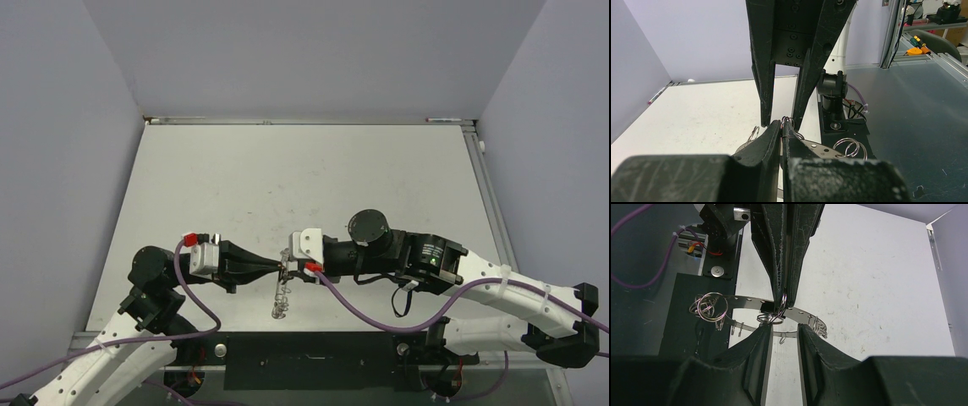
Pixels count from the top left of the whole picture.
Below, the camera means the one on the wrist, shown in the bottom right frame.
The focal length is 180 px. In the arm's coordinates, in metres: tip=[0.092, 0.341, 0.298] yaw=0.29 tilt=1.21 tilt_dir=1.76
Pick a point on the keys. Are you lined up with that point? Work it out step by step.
Keys: at (781, 310)
Going straight down, the gripper lands at: (752, 352)
Offset right in the picture: about -0.007 m, after correcting for the viewing angle (in raw pixels, the point is right of the landing spot)
Offset up in the picture: about 0.008 m
Picture right, in the arm's axes = (cos(yaw), sin(yaw)) = (cos(0.29), sin(0.29)) = (0.958, 0.286)
Picture up, in the arm's axes = (-sin(yaw), cos(yaw)) = (-0.286, 0.958)
Move = offset right * picture right + offset up * picture up = -0.007 * (0.958, 0.286) + 0.008 * (-0.286, 0.958) = (-0.009, 0.006) m
Goal = tip + move = (0.092, 0.341) + (-0.009, 0.006) = (0.083, 0.347) m
Distance to move = sqrt((-0.009)^2 + 0.006^2) = 0.011 m
Lined up (within 0.02 m)? 0.011 < 0.02, so yes
